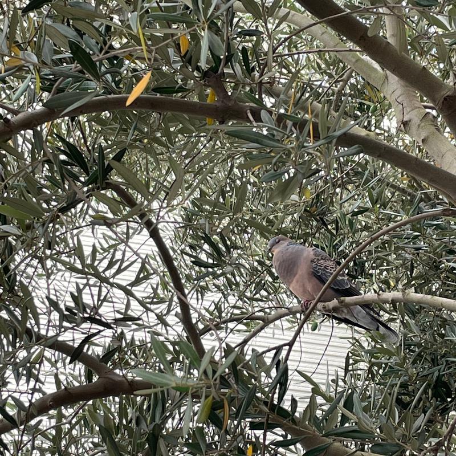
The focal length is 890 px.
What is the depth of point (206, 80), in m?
1.06
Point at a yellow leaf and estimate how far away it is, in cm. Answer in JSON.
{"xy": [310, 125], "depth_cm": 104.2}
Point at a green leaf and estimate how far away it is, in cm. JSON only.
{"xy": [163, 379], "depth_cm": 91.2}
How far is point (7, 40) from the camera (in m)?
1.04
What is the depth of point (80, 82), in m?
1.05
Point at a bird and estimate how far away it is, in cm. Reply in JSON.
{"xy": [313, 279], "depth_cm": 182.7}
